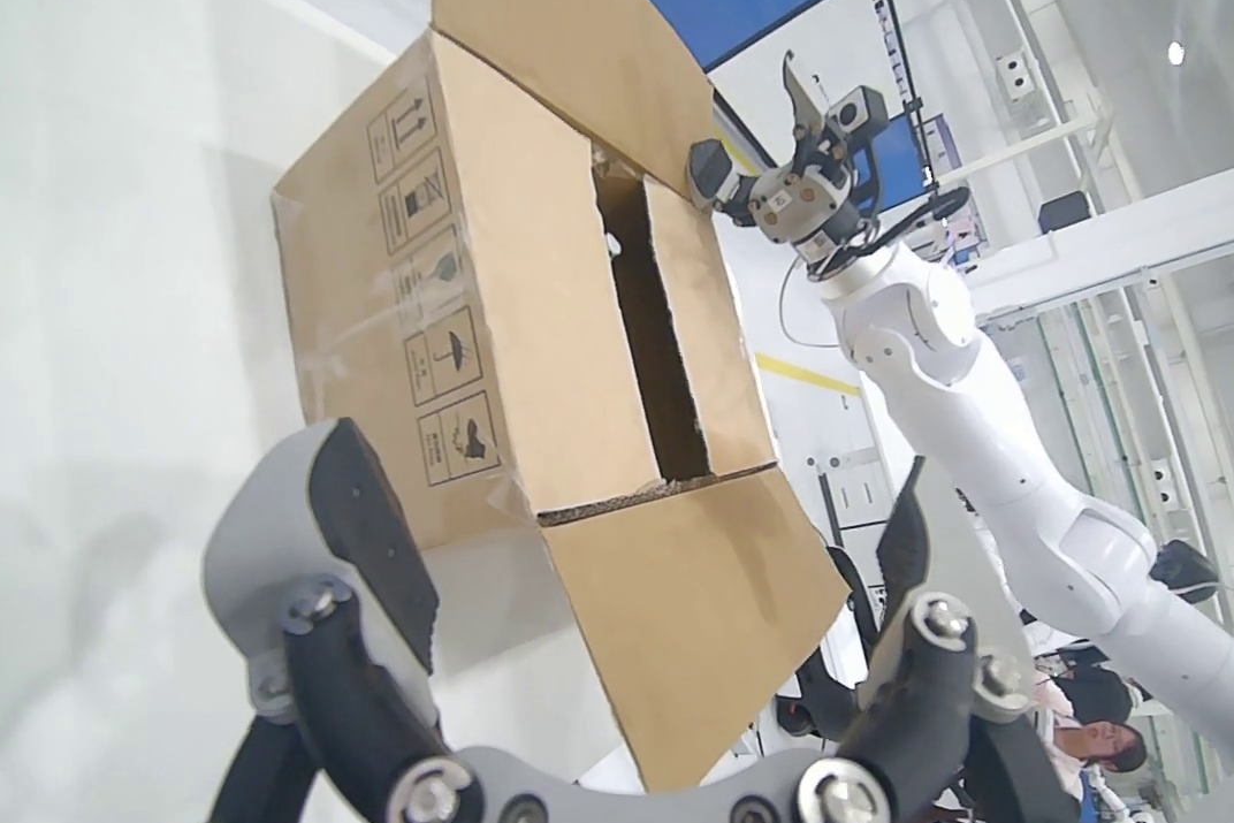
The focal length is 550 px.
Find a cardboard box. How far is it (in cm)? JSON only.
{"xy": [526, 378], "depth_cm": 24.1}
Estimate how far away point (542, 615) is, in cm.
43.1
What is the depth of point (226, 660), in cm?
25.4
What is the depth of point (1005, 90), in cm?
497.7
